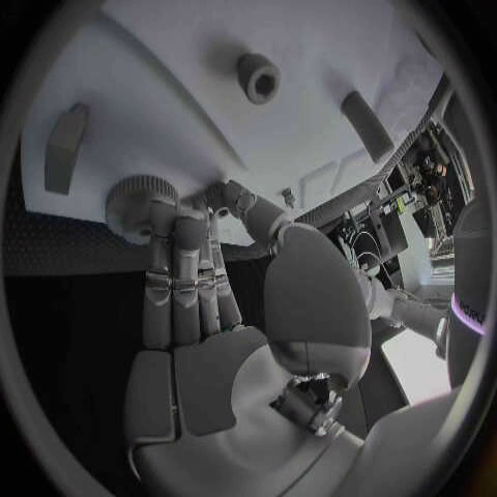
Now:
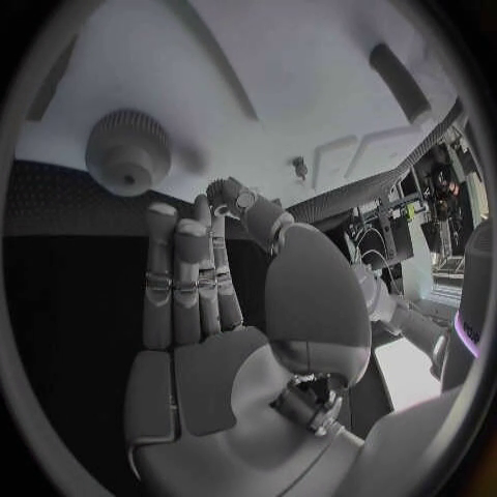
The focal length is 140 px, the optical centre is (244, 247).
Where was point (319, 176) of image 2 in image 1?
[306, 200]
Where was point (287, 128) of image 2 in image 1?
[274, 171]
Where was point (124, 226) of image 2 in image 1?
[131, 263]
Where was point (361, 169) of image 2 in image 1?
[345, 183]
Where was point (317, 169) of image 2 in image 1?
[303, 195]
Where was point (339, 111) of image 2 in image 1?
[318, 148]
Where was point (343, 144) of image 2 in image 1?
[324, 171]
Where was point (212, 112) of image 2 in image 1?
[212, 170]
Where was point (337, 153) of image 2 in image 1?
[319, 179]
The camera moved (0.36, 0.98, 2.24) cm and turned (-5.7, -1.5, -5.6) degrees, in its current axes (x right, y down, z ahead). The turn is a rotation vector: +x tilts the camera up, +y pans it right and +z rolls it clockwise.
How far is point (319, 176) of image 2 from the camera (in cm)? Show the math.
In image 1: (306, 200)
Lens distortion: too large to triangulate
Depth ≈ 17.8 cm
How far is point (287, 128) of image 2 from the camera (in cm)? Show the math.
In image 1: (274, 171)
Lens distortion: too large to triangulate
Depth ≈ 9.3 cm
